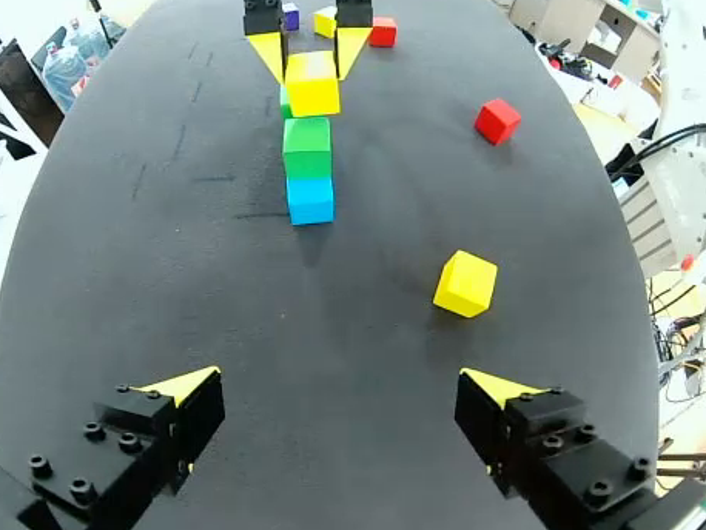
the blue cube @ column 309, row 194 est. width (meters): 0.03
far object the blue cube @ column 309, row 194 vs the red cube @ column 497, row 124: red cube
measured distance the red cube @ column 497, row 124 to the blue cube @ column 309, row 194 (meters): 0.19
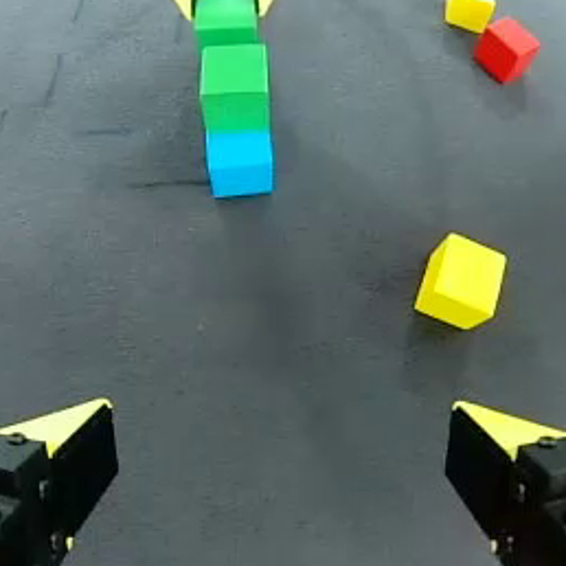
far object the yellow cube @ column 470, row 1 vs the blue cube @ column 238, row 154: yellow cube
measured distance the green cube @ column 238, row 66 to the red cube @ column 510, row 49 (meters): 0.18
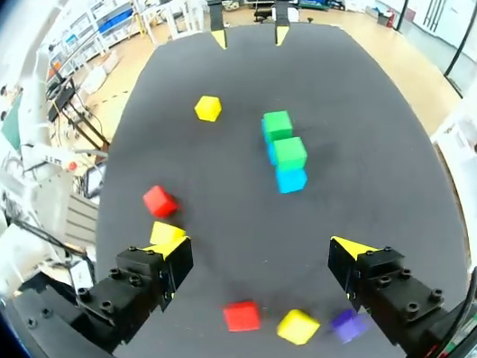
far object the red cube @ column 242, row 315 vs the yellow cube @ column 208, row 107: yellow cube
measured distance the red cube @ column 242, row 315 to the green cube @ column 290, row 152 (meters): 0.19
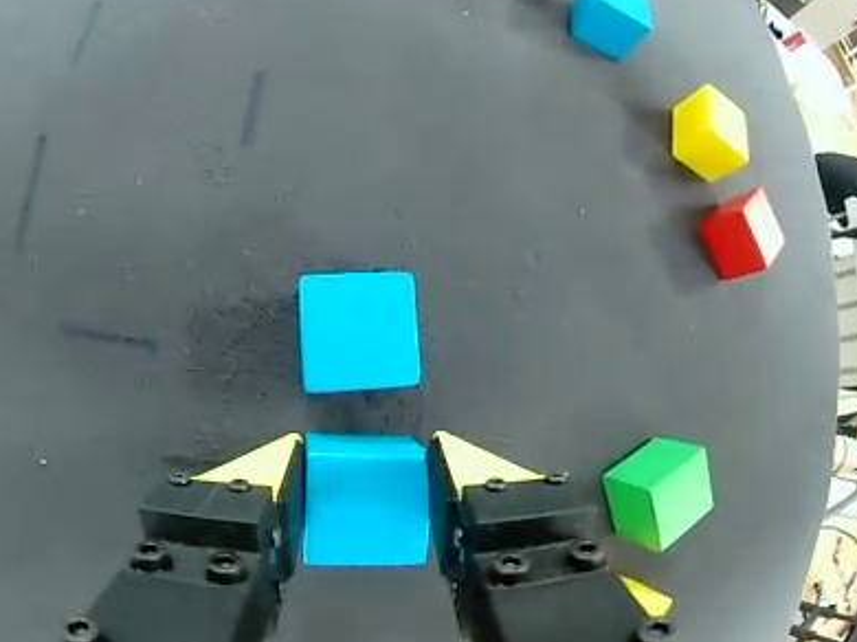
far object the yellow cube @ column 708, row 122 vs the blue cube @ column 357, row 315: yellow cube
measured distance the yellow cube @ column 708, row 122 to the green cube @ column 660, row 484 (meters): 0.15
